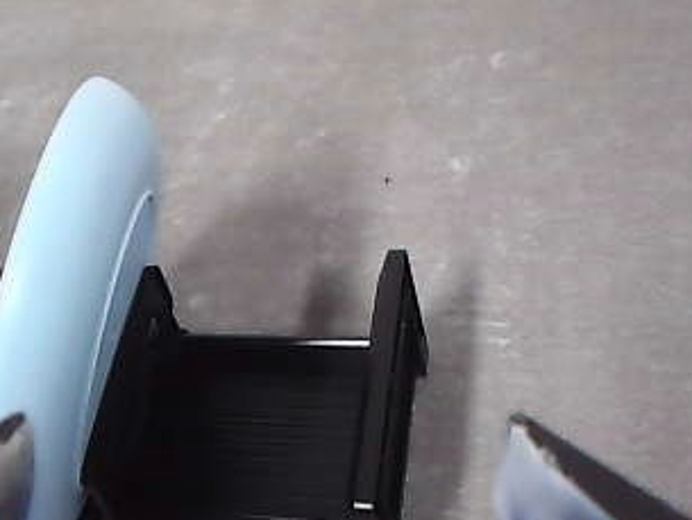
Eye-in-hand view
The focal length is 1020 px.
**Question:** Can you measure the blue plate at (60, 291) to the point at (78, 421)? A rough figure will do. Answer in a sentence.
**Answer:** Between the blue plate at (60, 291) and the point at (78, 421), the distance is 5 centimeters.

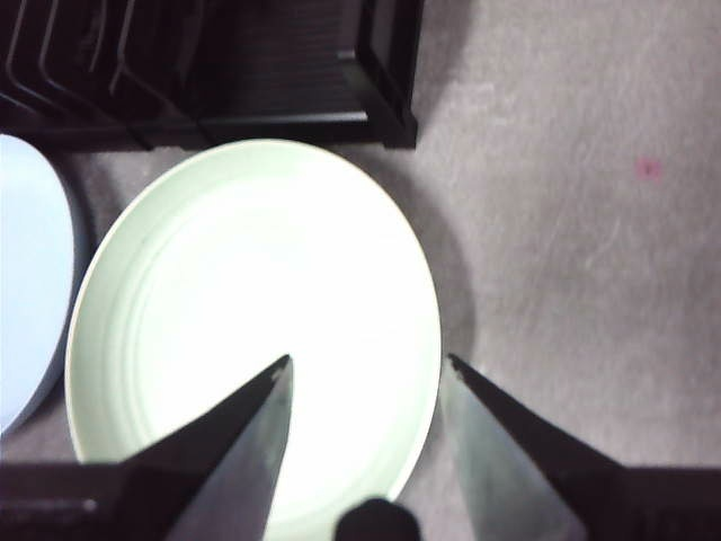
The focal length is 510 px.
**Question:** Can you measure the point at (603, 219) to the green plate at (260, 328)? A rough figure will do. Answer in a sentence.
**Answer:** Between the point at (603, 219) and the green plate at (260, 328), the distance is 17 centimeters.

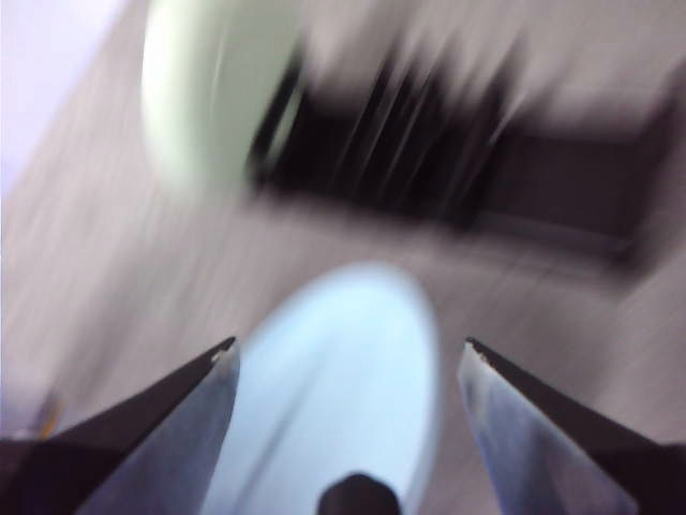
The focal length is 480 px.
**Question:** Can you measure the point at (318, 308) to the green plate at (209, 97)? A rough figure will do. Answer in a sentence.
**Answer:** Between the point at (318, 308) and the green plate at (209, 97), the distance is 19 centimeters.

